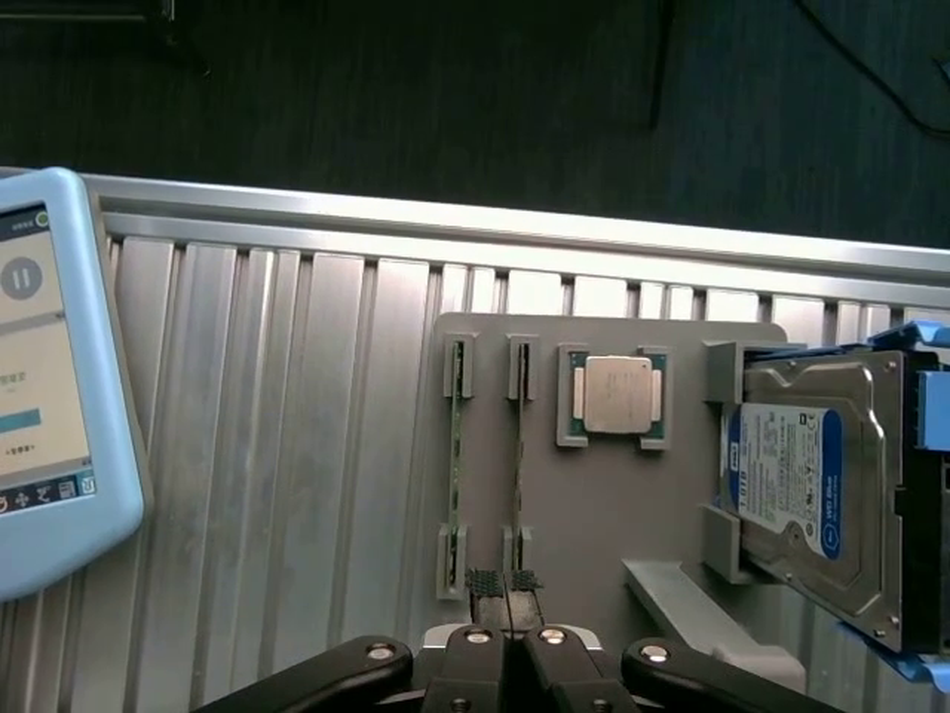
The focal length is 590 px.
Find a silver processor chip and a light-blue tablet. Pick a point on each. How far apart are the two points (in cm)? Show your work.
Silver processor chip: at (618, 382), depth ≈ 32.9 cm
Light-blue tablet: at (74, 474), depth ≈ 31.4 cm
Offset across the image ≈ 30.2 cm
Depth offset = 32.9 − 31.4 = 1.5 cm
Distance = √(offset across the image² + depth offset²) = √(30.2² + 1.5²) = 30.2 cm
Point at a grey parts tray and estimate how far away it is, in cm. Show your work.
Position in the image: (615, 498)
Edge pixels: (425, 477), (715, 487)
Span in pixels = √((715 − 425)² + (487 − 477)²) = 290 px
Real span ≈ 17.1 cm
Depth = focal length × real span / span in pixels = 590 × 17.1 / 290 = 34.8 cm
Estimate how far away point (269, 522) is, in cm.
35.0
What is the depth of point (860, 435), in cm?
21.2
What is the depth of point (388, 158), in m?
1.224
